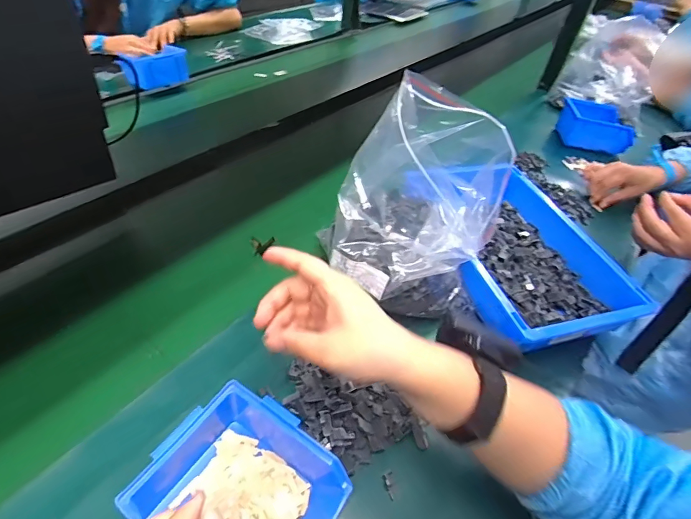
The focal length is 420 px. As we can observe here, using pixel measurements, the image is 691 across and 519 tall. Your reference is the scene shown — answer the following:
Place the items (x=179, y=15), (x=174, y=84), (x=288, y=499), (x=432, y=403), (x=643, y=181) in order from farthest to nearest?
(x=179, y=15) → (x=174, y=84) → (x=643, y=181) → (x=288, y=499) → (x=432, y=403)

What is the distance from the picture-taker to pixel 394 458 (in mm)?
409

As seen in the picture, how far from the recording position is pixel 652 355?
28.98 inches

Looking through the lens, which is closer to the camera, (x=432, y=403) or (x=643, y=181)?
(x=432, y=403)

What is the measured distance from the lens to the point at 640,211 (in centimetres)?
56.0

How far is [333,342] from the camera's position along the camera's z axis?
31.3cm

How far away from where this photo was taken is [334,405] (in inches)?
16.49

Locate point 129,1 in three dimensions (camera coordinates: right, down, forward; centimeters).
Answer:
(-63.8, -76.1, 115.4)

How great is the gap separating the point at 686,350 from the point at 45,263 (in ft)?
3.236

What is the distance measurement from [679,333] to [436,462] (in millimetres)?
547

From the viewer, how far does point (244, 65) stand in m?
1.109

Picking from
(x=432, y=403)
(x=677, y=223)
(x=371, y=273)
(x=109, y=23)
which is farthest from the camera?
(x=109, y=23)

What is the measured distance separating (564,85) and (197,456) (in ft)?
3.845

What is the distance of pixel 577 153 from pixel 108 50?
3.872 ft

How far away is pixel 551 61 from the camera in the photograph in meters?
1.104

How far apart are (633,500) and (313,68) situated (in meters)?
1.299

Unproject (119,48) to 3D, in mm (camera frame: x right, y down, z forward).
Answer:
(-573, -535, 998)

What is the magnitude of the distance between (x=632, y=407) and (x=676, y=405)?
0.068 metres

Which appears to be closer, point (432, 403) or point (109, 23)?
point (432, 403)

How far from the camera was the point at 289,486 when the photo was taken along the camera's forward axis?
0.373 m

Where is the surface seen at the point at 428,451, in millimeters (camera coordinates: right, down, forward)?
(81, 188, 427)

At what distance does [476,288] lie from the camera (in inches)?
20.42

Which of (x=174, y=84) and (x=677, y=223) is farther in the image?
(x=174, y=84)
